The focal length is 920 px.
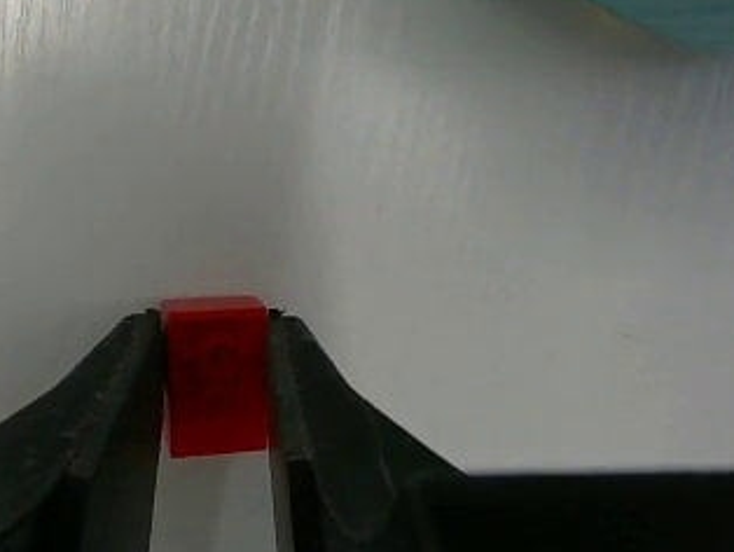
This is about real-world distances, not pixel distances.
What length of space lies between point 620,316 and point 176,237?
3.34 inches

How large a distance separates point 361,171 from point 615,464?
7.8 centimetres

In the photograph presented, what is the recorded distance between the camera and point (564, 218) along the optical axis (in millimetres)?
170

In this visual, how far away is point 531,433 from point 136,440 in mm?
82

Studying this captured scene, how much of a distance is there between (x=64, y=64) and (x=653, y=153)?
10.6cm

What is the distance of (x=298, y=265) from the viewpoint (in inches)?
6.11

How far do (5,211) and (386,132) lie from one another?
0.064m

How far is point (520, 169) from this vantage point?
0.543 feet

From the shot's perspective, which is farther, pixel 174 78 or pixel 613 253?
pixel 613 253

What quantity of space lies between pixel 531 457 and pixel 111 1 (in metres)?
0.111

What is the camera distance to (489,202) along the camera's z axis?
165 mm

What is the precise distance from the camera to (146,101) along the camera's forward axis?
0.141 metres

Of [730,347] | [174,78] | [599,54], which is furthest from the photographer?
[730,347]

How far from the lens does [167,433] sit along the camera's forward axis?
150 millimetres

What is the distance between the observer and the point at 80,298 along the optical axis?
0.473ft

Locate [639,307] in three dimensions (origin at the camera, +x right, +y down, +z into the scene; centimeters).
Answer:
(5.0, 0.6, 17.9)

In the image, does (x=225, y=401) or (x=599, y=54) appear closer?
(x=225, y=401)

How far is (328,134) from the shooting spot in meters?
0.153

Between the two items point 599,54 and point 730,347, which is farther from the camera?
point 730,347

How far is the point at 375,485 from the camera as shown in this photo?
0.266 feet

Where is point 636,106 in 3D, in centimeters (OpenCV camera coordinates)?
(4.8, -3.1, 17.1)

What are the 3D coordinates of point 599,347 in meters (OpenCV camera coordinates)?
(0.043, 0.013, 0.178)

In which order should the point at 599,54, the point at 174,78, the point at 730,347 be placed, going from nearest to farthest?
the point at 174,78
the point at 599,54
the point at 730,347
